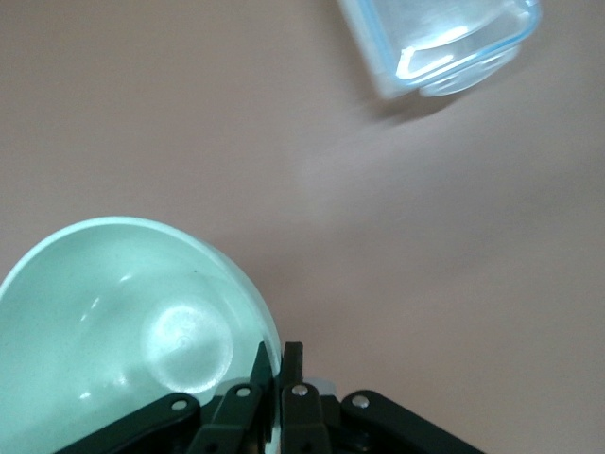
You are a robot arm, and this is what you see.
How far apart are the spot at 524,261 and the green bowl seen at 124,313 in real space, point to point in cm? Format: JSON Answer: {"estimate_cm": 37.0}
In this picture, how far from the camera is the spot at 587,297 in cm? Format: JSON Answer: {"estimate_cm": 37.4}
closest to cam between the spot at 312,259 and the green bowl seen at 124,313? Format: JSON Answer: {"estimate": "green bowl seen at 124,313"}
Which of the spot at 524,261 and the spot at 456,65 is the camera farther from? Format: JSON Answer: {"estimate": "spot at 524,261"}
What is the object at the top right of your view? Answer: It looks like a clear plastic container with a pale blue rim.
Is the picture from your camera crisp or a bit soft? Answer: A bit soft and grainy.
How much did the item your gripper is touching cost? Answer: I can't tell what it cost from a photo.
